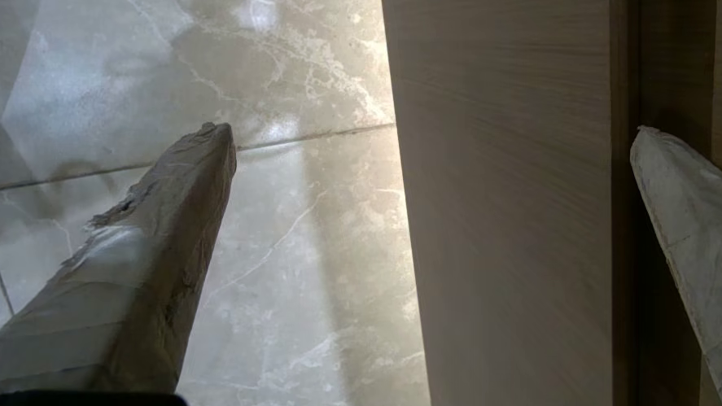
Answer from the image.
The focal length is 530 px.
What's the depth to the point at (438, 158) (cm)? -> Approx. 29.3 cm
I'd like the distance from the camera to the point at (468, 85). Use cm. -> Approx. 22.6 cm
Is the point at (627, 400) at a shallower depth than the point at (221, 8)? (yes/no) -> Yes
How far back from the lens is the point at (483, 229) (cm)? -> Approx. 23.9 cm
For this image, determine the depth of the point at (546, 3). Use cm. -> Approx. 15.5 cm
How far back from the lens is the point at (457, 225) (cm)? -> Approx. 27.8 cm
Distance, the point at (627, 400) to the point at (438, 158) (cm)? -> Approx. 16.0 cm
